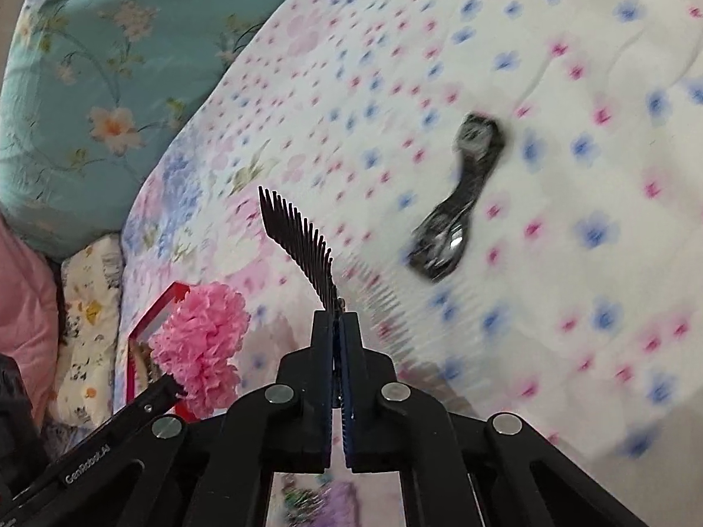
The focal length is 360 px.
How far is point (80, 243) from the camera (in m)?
0.754
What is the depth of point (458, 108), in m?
0.192
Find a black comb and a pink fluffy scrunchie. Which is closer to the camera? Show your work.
Black comb: at (285, 225), depth ≈ 18.9 cm
Pink fluffy scrunchie: at (203, 332), depth ≈ 21.0 cm
Depths: 18.9 < 21.0
Answer: black comb
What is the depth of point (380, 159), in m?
0.240
